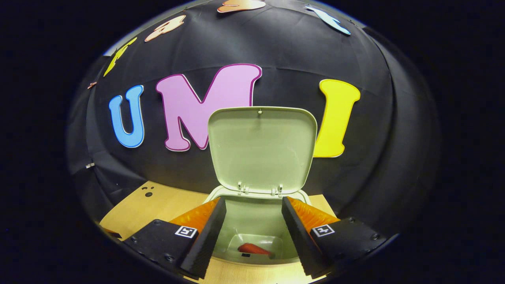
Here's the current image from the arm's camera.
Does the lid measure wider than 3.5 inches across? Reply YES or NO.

YES.

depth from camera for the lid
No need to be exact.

8 inches.

